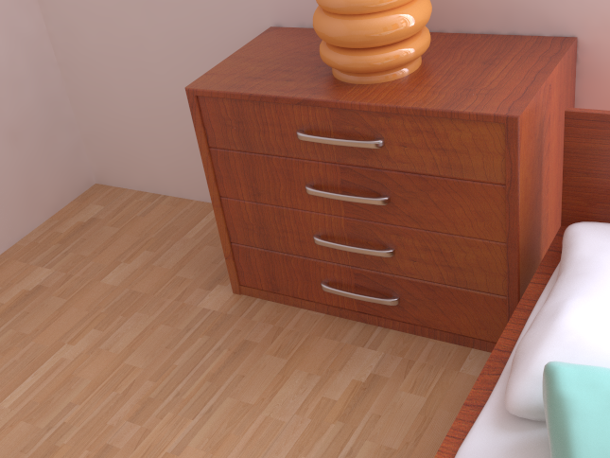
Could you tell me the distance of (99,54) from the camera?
2706 mm

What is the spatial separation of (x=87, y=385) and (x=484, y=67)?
4.03ft

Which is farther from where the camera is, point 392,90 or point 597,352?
point 392,90

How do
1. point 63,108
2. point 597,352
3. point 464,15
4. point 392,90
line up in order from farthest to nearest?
point 63,108, point 464,15, point 392,90, point 597,352

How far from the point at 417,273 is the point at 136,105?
1226 millimetres

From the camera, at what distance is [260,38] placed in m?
2.25

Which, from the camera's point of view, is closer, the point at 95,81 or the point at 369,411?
the point at 369,411

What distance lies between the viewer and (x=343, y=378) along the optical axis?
6.55 feet

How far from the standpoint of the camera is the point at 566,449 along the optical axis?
1180mm

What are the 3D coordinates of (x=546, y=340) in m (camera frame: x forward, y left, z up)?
(1.43, -0.41, -0.19)

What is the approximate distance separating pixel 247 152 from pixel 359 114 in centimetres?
35

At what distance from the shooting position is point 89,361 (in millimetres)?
2185

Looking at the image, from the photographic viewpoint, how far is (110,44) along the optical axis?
266 cm

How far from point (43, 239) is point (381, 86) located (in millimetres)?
1423

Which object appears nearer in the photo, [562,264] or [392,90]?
[562,264]

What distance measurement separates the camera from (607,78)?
76.7 inches

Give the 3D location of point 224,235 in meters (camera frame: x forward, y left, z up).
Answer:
(2.24, 0.22, -0.02)

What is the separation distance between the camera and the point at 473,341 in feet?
6.59

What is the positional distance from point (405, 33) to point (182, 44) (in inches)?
36.3

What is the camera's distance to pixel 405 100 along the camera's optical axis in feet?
5.84

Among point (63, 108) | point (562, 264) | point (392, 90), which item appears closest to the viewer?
point (562, 264)

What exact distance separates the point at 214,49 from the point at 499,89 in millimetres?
997

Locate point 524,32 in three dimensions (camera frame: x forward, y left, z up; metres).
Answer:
(1.99, -0.51, 0.45)
